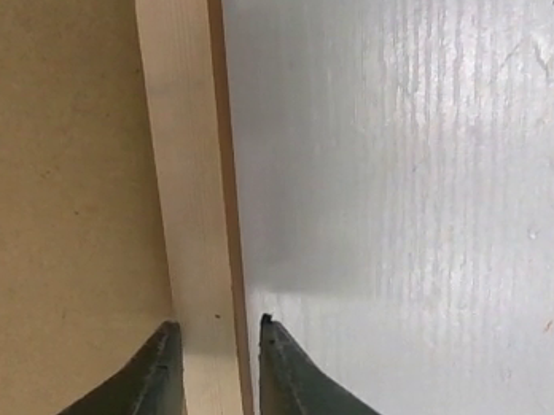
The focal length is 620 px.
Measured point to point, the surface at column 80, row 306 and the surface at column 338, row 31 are 9.5 centimetres apart.
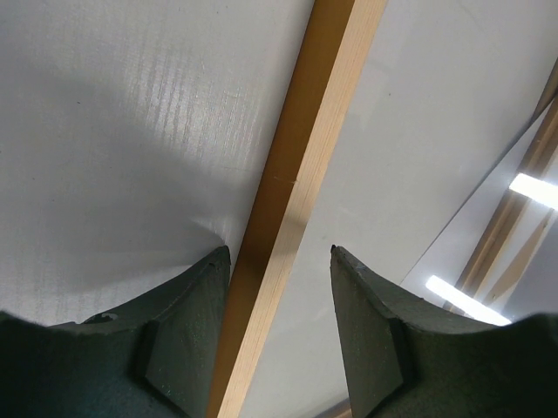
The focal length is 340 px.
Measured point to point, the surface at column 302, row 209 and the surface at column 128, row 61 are 8.3 centimetres apart.
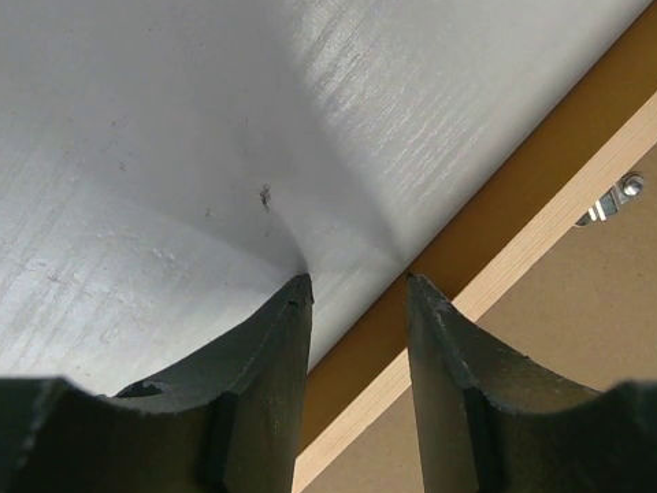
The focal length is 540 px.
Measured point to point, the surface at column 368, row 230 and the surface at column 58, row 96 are 7.6 centimetres apart.
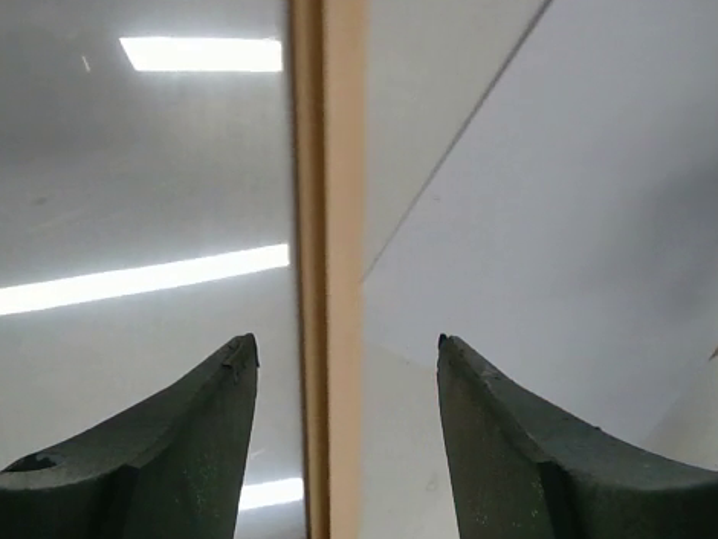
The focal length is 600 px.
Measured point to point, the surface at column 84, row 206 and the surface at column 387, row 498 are 22.5 centimetres apart.
